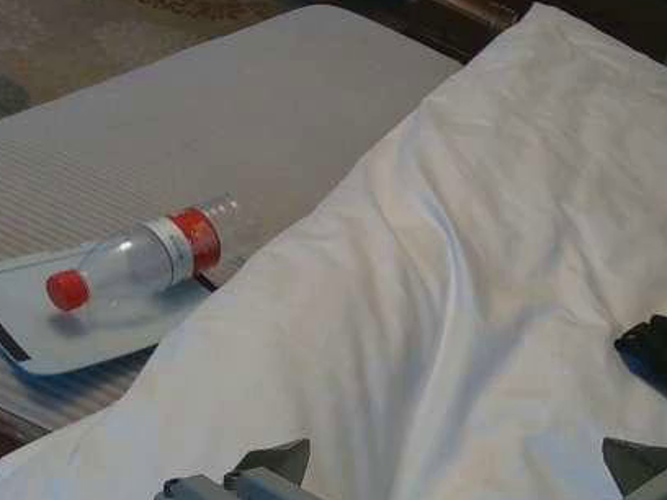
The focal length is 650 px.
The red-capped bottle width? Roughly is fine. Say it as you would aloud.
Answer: Fifty-nine millimetres
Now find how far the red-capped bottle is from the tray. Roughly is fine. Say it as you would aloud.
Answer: One hundred seventeen millimetres
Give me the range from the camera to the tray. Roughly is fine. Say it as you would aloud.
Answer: Five hundred six millimetres
